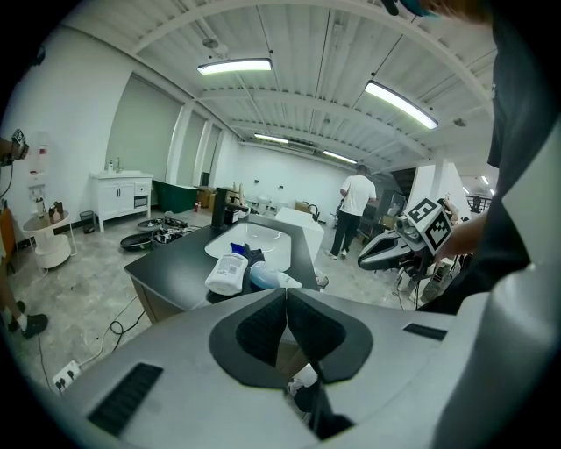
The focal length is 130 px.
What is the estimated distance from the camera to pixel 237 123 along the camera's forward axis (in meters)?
3.592

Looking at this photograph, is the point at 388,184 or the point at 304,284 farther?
the point at 388,184

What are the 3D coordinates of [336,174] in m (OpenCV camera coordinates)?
(1.995, -1.829, 4.597)

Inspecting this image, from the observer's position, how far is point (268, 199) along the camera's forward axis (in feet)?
16.382

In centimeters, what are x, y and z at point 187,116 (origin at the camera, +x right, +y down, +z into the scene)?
(-229.6, -259.0, 223.5)

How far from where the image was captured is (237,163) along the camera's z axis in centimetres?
480.9

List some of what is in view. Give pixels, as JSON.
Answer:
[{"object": "white vanity", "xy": [122, 195]}]

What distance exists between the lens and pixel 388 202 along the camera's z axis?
3570 millimetres

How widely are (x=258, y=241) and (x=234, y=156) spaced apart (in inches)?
202.45

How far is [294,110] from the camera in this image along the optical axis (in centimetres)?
253.1

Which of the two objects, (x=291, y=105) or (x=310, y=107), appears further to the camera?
(x=291, y=105)

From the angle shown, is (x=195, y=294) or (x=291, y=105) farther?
(x=291, y=105)

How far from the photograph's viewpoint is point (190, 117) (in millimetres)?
2427

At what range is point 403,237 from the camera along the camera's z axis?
21.3 centimetres

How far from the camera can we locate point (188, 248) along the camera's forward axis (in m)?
0.358

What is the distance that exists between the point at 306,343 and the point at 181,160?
13.711 feet

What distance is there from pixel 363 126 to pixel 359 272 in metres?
3.089

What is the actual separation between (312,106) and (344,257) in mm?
3083
